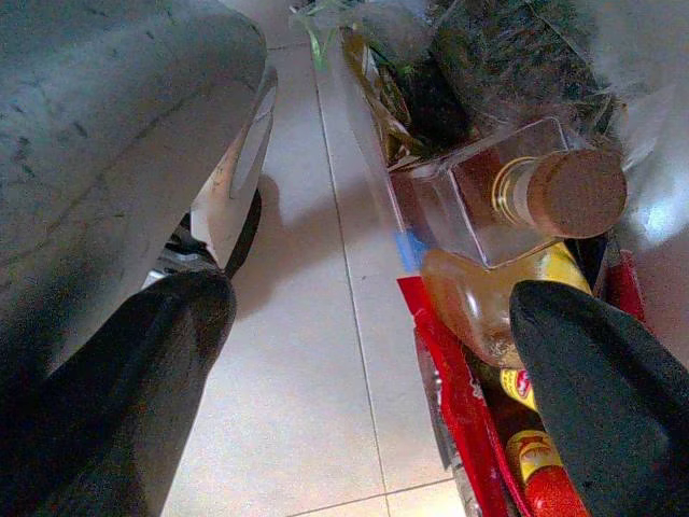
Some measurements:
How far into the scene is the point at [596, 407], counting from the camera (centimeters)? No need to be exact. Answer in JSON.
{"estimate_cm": 7}
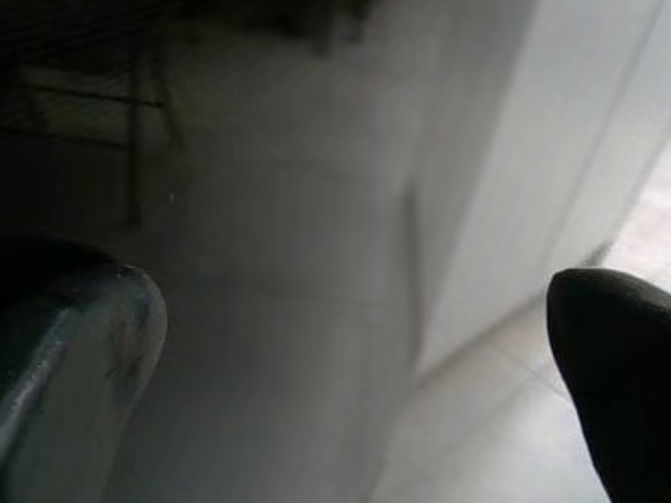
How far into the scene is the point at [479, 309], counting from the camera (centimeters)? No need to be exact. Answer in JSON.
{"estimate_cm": 94}
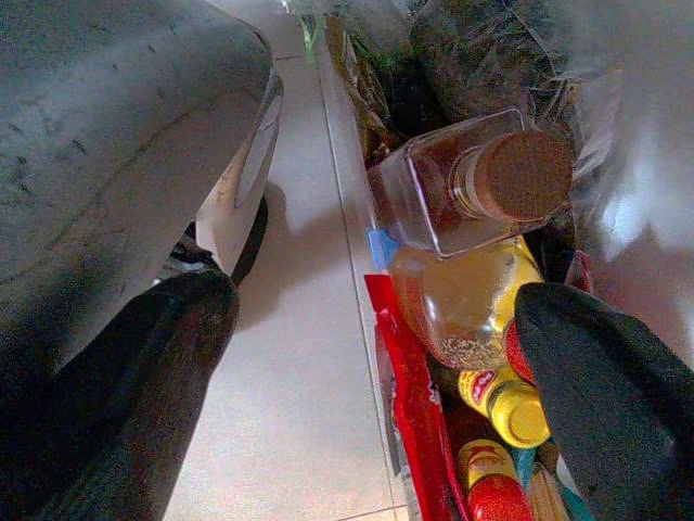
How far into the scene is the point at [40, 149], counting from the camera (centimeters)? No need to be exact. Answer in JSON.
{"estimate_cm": 7}
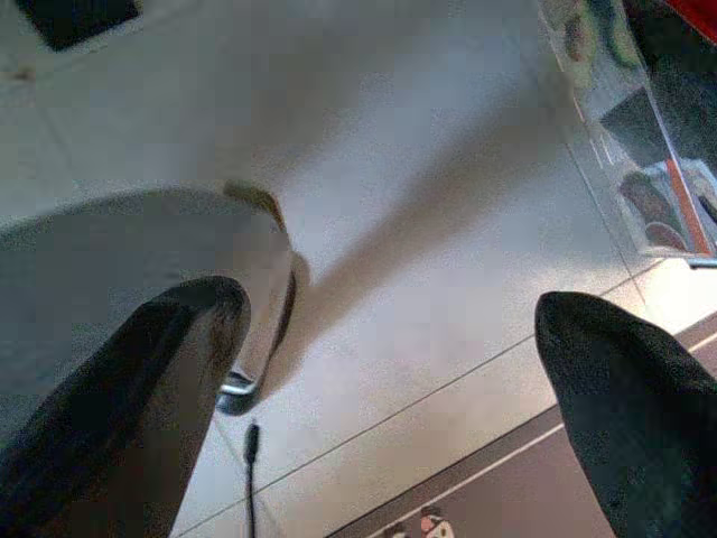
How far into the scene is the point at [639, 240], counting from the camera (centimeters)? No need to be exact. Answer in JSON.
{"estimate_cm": 56}
